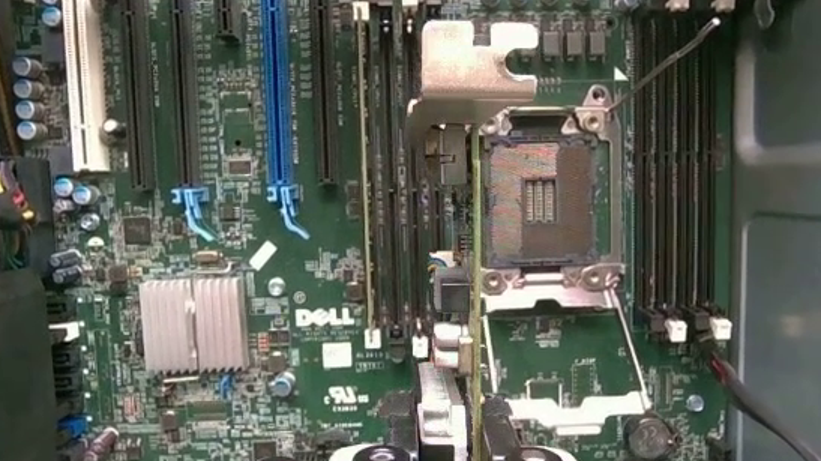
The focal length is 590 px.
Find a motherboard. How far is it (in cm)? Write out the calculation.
Position in the image: (267, 233)
Endpoints: (56, 196), (726, 158)
Size in pixels = √((726 - 56)² + (196 - 158)²) = 671 px
True size ≈ 30.0 cm
Distance from the camera = focal length × true size / size in pixels = 590 × 30.0 / 671 = 26.4 cm
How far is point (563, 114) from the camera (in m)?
0.265
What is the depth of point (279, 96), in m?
0.254
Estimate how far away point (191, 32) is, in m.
0.257
